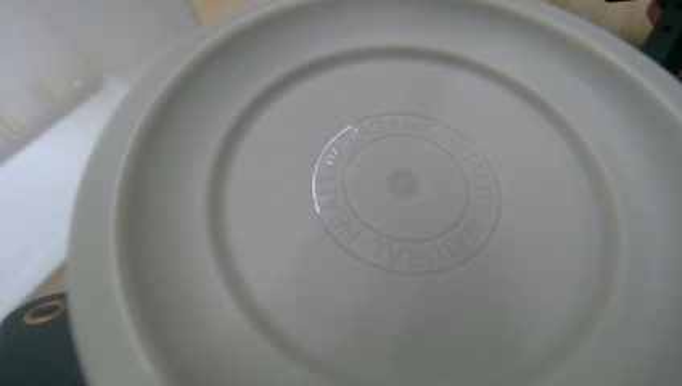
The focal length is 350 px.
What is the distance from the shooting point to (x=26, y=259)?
0.16 meters

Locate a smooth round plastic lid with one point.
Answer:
(386, 193)

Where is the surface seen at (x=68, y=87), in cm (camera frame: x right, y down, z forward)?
(-15.6, -6.1, 19.9)

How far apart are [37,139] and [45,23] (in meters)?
0.06

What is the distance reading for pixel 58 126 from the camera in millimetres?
198

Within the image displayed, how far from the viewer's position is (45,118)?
19.5 centimetres

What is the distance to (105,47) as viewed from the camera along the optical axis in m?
0.20

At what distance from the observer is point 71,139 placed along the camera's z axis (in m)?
0.19

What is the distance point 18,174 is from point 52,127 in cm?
3.2

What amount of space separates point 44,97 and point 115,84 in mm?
36

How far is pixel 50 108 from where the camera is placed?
0.643ft

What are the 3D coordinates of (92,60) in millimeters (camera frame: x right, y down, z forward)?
(-143, -77, 200)

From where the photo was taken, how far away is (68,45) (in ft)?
0.62

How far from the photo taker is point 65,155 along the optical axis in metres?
0.19
